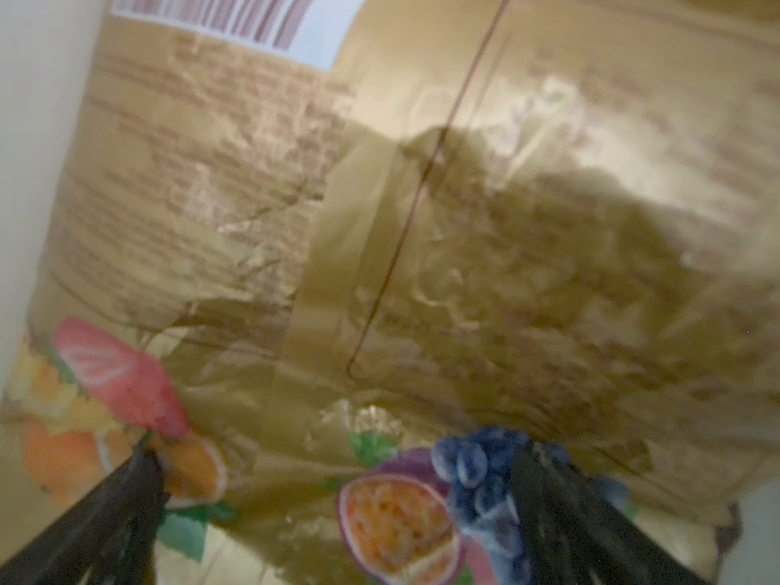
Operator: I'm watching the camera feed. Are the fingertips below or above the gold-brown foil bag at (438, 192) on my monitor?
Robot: below
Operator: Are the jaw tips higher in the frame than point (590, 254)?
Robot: no
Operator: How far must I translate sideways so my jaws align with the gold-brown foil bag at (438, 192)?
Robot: right by 1.8 centimetres
